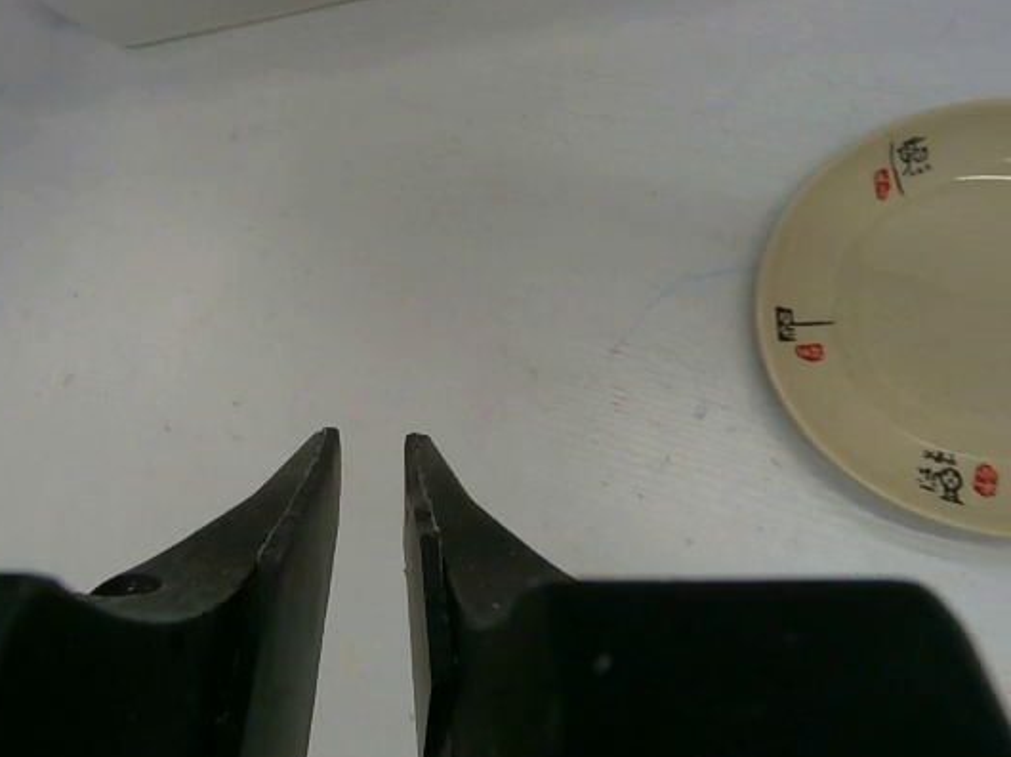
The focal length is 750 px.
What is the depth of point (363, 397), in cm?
32.6
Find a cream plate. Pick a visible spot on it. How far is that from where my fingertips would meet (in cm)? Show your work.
Where the fingertips would meet: at (369, 453), depth ≈ 14.9 cm
Cream plate: at (886, 271), depth ≈ 26.9 cm
Ahead = object depth − fingertip depth = 26.9 − 14.9 = 12.0 cm
Right of the fingertips ≈ 18.2 cm
Down from the fingertips ≈ -5.2 cm
Total distance = √(ahead² + right² + down²) = √(12.0² + 18.2² + (-5.2)²) = 22.4 cm
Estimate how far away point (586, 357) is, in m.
0.300
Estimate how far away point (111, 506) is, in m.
0.353
